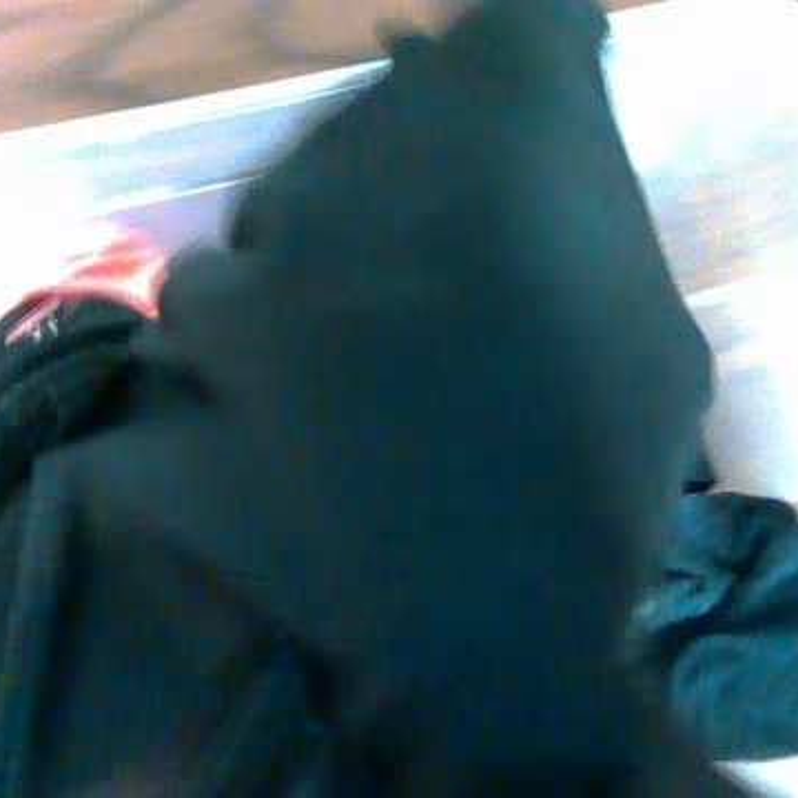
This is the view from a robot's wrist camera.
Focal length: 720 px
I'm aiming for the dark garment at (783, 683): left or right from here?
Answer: Easy: right.
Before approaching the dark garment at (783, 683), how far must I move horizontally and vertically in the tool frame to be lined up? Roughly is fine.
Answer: Go 13 cm right and 13 cm down.
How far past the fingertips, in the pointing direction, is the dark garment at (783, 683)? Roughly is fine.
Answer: Estimated 11 cm.
